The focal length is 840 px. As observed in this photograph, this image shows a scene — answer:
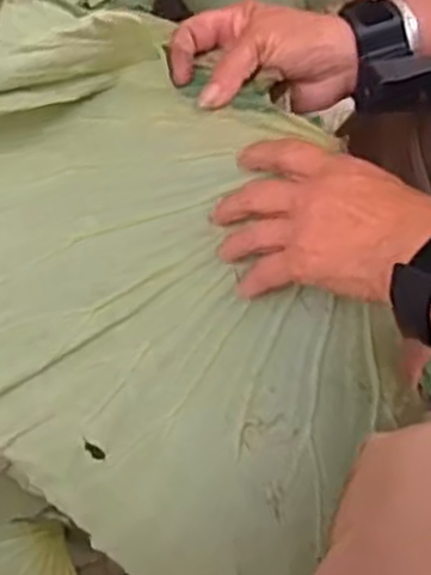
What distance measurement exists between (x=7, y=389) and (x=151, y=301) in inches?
5.07

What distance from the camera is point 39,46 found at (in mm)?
569

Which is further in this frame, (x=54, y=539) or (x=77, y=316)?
(x=54, y=539)

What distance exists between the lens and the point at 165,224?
0.571 metres

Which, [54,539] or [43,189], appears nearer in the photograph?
[43,189]

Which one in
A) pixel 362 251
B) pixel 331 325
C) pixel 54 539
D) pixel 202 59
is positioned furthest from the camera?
pixel 54 539

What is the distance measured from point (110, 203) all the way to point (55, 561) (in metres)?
0.335

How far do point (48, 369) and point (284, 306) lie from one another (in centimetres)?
17.8

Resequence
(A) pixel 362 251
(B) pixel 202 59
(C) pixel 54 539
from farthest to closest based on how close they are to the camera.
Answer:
(C) pixel 54 539, (B) pixel 202 59, (A) pixel 362 251

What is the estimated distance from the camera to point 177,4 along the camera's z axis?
6.591ft

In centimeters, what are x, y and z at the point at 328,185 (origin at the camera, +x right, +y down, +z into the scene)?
(6.4, -5.7, 48.3)

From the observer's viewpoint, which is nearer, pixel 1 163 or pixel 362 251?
pixel 362 251

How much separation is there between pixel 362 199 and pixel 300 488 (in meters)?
0.195

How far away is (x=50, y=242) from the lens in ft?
1.924

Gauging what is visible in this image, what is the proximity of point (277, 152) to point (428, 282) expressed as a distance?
0.152 meters

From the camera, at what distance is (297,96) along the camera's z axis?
0.590m

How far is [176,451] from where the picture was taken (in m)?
0.570

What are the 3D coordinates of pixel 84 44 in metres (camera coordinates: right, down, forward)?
(-0.090, -0.164, 0.576)

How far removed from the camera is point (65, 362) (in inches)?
23.32

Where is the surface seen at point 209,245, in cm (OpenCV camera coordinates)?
(-0.4, -2.8, 56.2)

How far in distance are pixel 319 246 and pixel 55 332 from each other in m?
0.218

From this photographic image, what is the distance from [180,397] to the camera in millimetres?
569

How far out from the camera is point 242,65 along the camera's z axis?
0.564 metres
